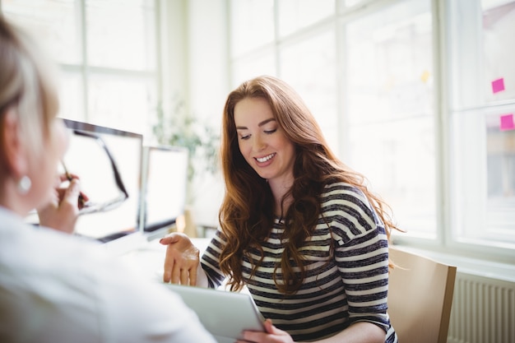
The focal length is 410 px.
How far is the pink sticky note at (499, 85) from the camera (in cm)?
219.5
